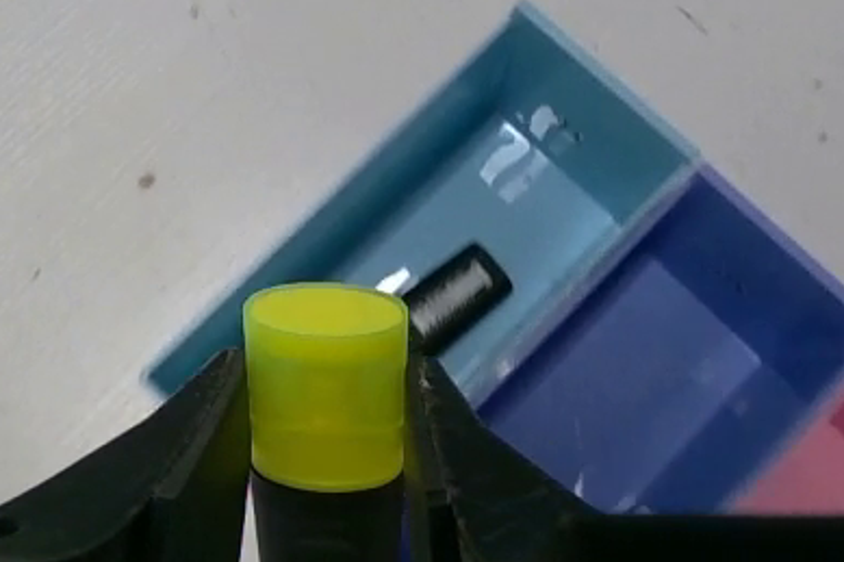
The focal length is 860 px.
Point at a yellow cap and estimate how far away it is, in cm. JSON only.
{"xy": [324, 346], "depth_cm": 12.7}
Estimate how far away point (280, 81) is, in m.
0.340
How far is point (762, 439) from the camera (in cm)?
29.7
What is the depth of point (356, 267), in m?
0.324
